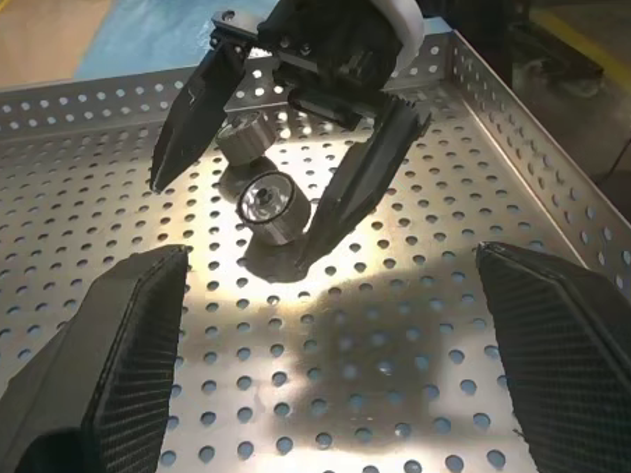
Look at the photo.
sensor-to-pixel x=466, y=165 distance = 13.1 inches
distance to pixel x=55, y=169 minus distance to pixel x=514, y=469 = 6.7 inches
pixel x=98, y=149 depth (from camera) = 15.0 inches
more distant of pixel x=471, y=149 / pixel x=381, y=4 = pixel x=471, y=149
direct distance pixel x=605, y=422–pixel x=98, y=149 = 14.8 inches
sensor-to-pixel x=605, y=422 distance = 2.8 inches
